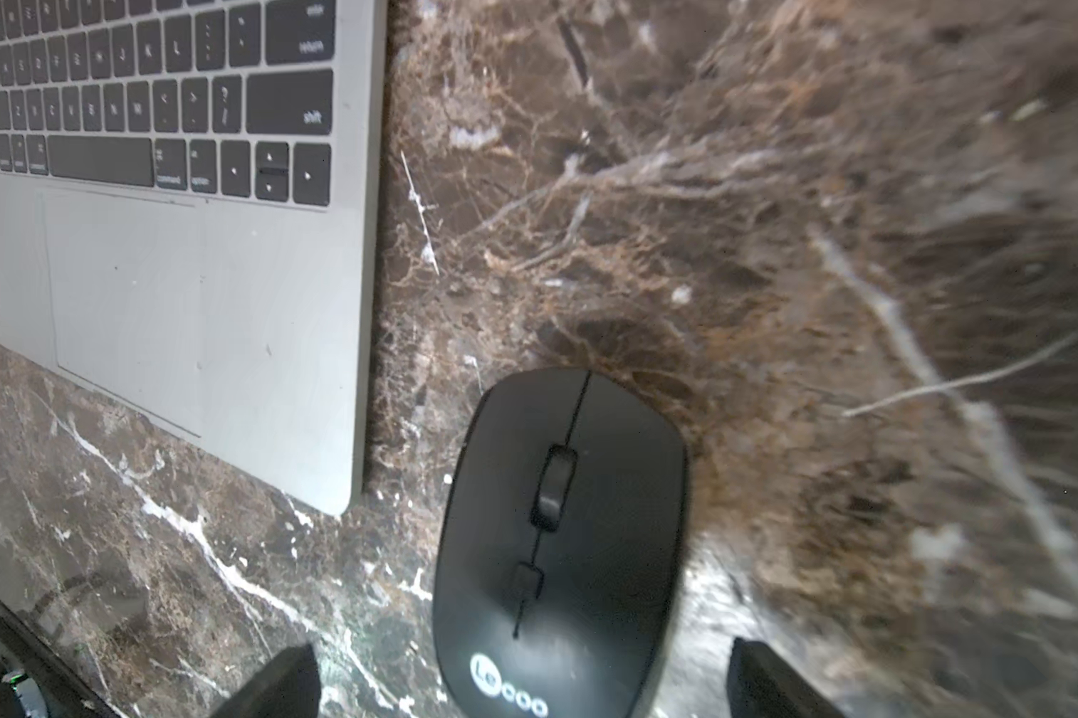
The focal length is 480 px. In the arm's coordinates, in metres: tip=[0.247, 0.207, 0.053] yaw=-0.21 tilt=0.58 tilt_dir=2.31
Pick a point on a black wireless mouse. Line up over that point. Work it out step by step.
Black wireless mouse: pixel (560, 565)
Spot straight below the gripper: (551, 637)
Offset right in the picture ≈ 0.002 m
Offset up in the picture ≈ 0.016 m
Picture right, in the arm's axes = (cos(yaw), sin(yaw)) = (cos(-0.21), sin(-0.21)) = (0.978, -0.208)
Picture up, in the arm's axes = (-sin(yaw), cos(yaw)) = (0.208, 0.978)
Move = offset right × picture right + offset up × picture up = 0.002 × (0.978, -0.208) + 0.016 × (0.208, 0.978) = (0.005, 0.015) m
Target = tip + move = (0.247, 0.207) + (0.005, 0.015) = (0.252, 0.222) m
Length of the move = √(0.005² + 0.015²) = 0.016 m
Already lined up (within 0.02 m)? 0.016 < 0.02, so yes
